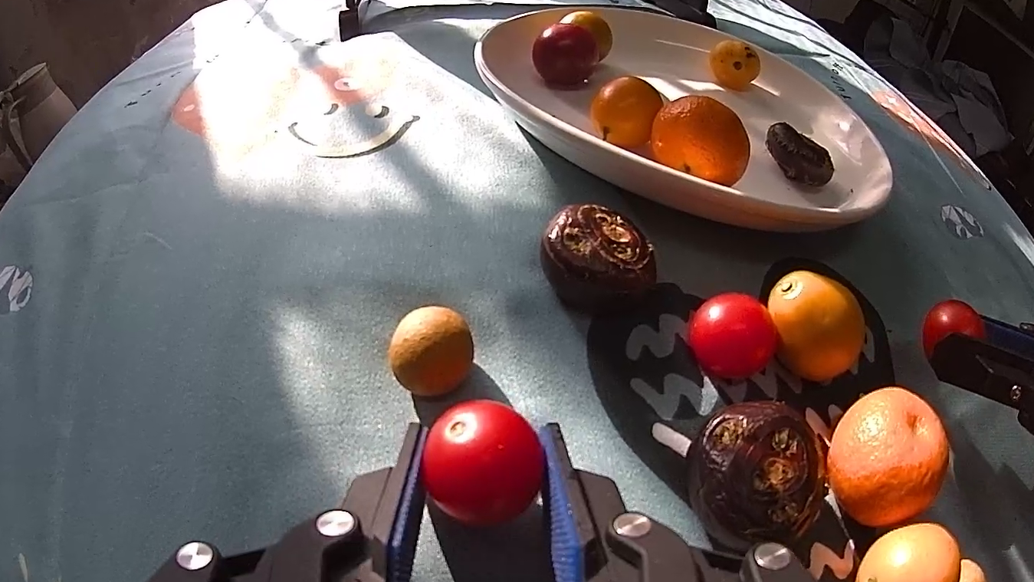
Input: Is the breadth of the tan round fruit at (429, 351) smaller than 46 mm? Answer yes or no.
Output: Yes
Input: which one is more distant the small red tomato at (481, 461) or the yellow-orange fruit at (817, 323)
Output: yellow-orange fruit
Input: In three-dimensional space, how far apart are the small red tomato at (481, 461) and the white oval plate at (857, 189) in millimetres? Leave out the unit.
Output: 254
